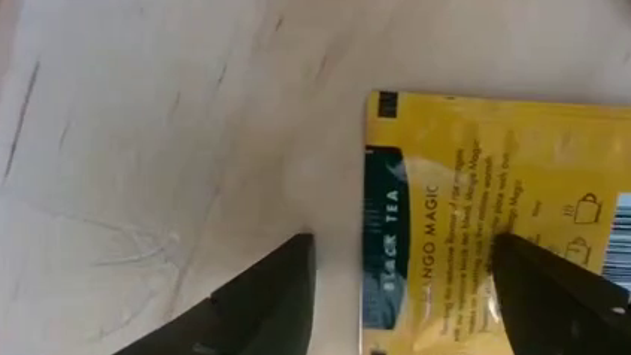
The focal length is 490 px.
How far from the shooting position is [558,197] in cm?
9.7

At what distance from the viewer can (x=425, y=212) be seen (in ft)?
0.332

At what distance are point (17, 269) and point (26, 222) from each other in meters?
0.011

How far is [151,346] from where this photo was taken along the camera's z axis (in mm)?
63

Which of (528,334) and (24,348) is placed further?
(24,348)

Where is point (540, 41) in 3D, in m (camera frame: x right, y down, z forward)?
(0.045, -0.027, 0.093)

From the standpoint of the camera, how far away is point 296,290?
0.282 ft

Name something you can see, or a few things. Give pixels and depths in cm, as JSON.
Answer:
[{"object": "yellow sachet", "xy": [536, 234], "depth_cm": 10.0}]

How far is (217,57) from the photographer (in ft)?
0.320

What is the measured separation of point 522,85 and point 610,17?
2.2cm

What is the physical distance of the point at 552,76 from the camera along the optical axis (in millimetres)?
94

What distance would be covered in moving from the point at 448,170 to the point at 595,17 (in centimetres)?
4.2

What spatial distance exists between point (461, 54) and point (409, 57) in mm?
11

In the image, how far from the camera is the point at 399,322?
0.109m

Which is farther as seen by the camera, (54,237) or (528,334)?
(54,237)

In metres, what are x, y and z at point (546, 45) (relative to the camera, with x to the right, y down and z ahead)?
(0.046, -0.027, 0.093)

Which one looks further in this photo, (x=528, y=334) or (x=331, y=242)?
(x=331, y=242)

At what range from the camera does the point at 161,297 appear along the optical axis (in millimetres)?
113
